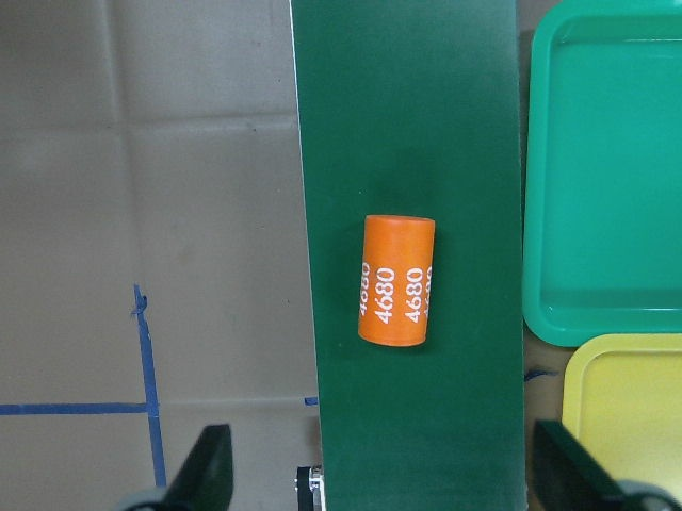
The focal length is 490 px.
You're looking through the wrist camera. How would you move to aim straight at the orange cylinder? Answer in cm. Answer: right by 2.3; up by 5.2
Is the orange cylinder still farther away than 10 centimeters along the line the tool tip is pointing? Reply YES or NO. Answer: YES.
